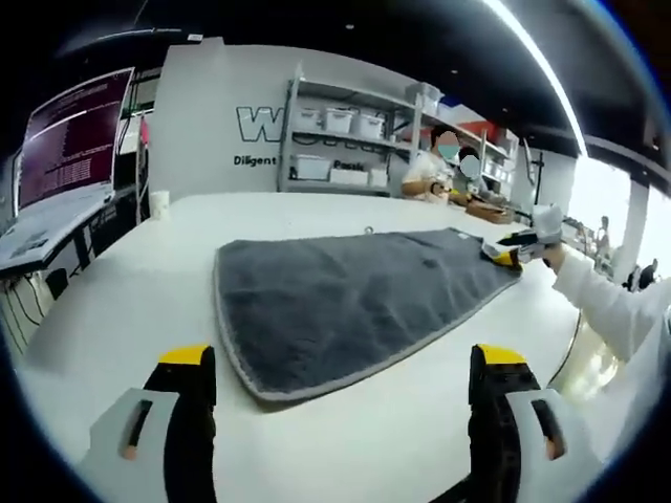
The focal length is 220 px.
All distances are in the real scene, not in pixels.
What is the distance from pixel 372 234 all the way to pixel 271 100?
2620 millimetres

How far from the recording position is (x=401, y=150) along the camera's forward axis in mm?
2901

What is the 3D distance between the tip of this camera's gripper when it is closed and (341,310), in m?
0.130

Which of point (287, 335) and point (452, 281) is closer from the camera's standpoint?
point (287, 335)

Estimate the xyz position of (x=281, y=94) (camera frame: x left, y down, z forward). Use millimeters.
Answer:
(731, -1952, 2197)

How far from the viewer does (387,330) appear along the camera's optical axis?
228 millimetres

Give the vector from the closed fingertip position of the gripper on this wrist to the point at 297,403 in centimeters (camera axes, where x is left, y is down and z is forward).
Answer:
(3.1, 6.8, 1.7)

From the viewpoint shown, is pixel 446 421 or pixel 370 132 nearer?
pixel 446 421

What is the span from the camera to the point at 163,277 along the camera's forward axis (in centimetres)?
26.7

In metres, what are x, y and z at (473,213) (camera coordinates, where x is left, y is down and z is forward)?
(-0.871, -0.250, 1.251)

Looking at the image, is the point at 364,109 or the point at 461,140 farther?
the point at 461,140

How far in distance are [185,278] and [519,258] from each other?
64.3 centimetres

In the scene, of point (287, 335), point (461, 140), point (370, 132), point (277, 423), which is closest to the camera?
point (277, 423)

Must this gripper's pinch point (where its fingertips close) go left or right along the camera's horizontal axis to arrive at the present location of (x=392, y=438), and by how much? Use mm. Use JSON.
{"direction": "right", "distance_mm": 41}

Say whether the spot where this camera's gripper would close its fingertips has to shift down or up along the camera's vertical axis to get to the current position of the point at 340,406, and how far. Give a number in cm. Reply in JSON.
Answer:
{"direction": "down", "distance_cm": 7.1}

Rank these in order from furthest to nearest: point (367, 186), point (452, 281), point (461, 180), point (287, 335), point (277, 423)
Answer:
1. point (367, 186)
2. point (461, 180)
3. point (452, 281)
4. point (287, 335)
5. point (277, 423)

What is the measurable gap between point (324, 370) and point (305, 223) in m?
0.473

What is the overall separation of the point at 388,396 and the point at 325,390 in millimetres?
53

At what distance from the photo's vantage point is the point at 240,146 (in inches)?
89.79

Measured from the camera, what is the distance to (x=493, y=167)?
3.154 meters

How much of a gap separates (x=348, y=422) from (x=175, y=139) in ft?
9.701

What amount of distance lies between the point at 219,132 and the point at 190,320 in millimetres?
2721

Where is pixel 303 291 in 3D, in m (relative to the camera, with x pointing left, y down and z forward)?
(0.047, 0.052, 0.280)

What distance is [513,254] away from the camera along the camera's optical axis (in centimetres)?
39.3

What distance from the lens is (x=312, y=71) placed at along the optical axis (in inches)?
85.82

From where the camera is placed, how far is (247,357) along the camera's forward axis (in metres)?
0.165

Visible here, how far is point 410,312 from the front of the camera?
0.854 ft
